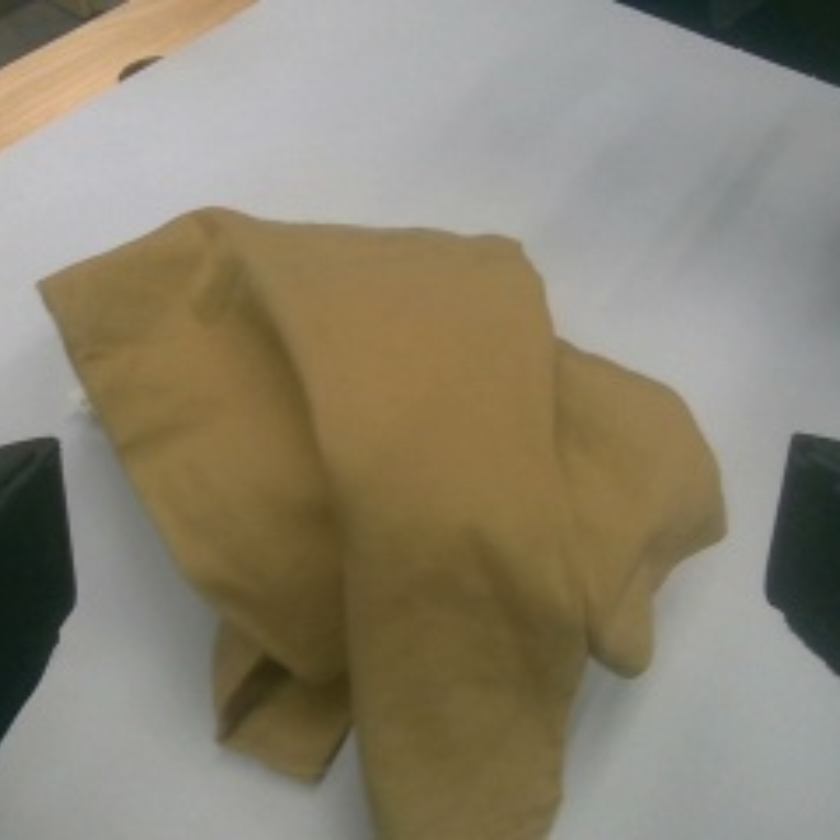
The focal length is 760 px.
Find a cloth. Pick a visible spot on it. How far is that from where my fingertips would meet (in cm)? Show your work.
Where the fingertips would meet: at (405, 470), depth ≈ 11.4 cm
Cloth: at (421, 474), depth ≈ 19.6 cm
Ahead = object depth − fingertip depth = 19.6 − 11.4 = 8.2 cm
Right of the fingertips ≈ 1.1 cm
Down from the fingertips ≈ 0.6 cm
Total distance = √(ahead² + right² + down²) = √(8.2² + 1.1² + 0.6²) = 8.3 cm
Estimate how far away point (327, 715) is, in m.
0.249
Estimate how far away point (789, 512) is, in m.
0.086
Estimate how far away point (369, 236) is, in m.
0.260
